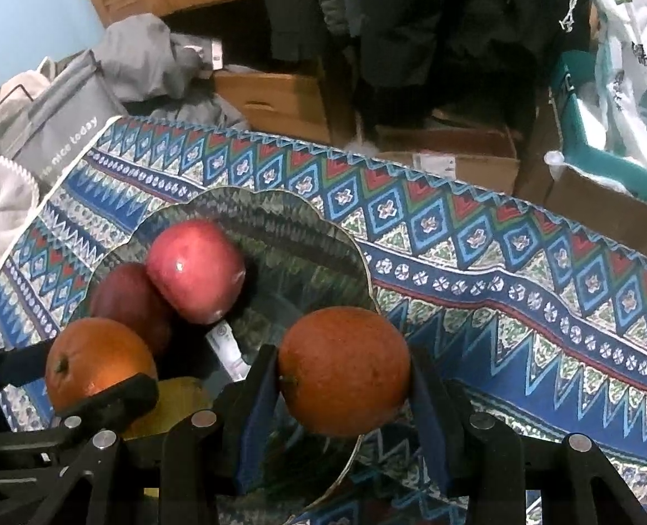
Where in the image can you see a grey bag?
(57, 132)

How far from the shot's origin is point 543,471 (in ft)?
0.18

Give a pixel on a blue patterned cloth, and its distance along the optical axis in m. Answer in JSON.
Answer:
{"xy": [524, 300], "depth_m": 0.172}

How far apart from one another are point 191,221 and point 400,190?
153 mm

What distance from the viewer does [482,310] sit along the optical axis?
17.8cm

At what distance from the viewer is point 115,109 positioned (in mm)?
450

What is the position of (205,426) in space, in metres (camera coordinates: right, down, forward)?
(-0.029, 0.039, 0.072)

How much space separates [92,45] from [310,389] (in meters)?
1.24

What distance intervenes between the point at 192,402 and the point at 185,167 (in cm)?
24.8

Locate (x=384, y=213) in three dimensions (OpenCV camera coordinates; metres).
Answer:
(0.045, -0.037, 0.251)

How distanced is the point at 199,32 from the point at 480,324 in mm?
965

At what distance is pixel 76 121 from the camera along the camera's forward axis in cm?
39.9

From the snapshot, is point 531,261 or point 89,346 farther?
point 531,261

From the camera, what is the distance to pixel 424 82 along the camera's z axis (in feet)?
1.42

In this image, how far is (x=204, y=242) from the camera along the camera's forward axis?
207 millimetres

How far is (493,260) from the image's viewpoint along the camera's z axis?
196mm

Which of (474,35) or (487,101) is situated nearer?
(474,35)

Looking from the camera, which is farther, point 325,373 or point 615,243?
point 615,243

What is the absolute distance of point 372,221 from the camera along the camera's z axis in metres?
0.25
